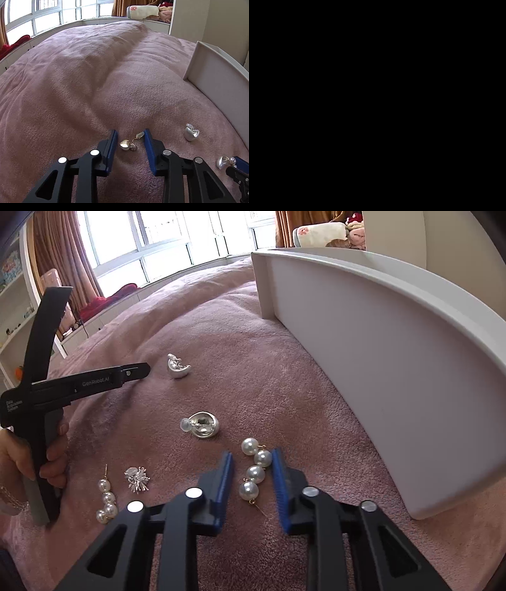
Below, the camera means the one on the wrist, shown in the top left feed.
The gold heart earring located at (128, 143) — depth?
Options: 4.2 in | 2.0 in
4.2 in
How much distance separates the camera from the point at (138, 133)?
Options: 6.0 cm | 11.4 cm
11.4 cm
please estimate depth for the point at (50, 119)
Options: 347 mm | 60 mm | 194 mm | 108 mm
108 mm
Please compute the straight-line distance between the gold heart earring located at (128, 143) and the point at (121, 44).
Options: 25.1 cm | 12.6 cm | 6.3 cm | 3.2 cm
25.1 cm
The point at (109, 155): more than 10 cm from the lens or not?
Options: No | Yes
No
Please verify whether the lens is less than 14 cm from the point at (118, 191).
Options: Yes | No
Yes
